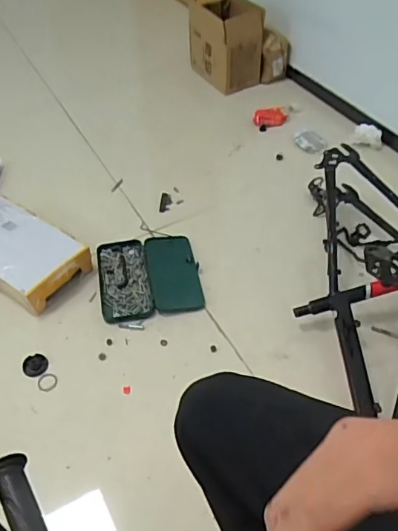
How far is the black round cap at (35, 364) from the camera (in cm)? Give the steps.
Edges: (22, 365), (48, 365)
Real size ≈ 5.8 cm
Size in the image = 48 - 22 = 26 px
Focal length ≈ 500 px
Depth = focal length × real size / size in the image = 500 × 5.8 / 26 = 111.5 cm
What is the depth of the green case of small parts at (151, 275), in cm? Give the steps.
Edges: (98, 285), (198, 271)
Real size ≈ 24.8 cm
Size in the image = √((198 - 98)² + (285 - 271)²) = 101 px
Depth = focal length × real size / size in the image = 500 × 24.8 / 101 = 122.8 cm
